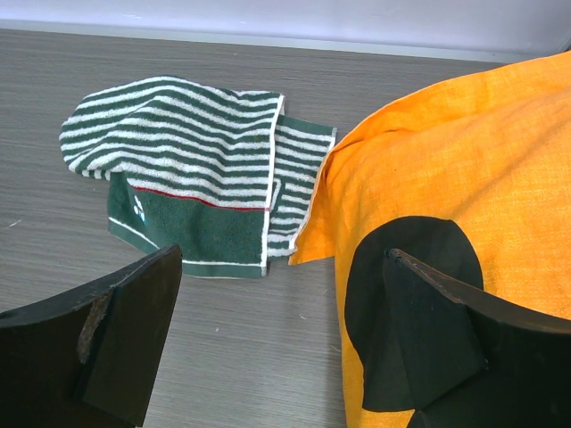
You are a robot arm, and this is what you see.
(1) How far must the end effector move forward until its tips are level with the striped green-white cloth at pixel (211, 171) in centimeters?
Solution: 22.4 centimeters
(2) How far left or right of the fingertips is the striped green-white cloth at pixel (211, 171) in centimeters?
Solution: left: 8.9 centimeters
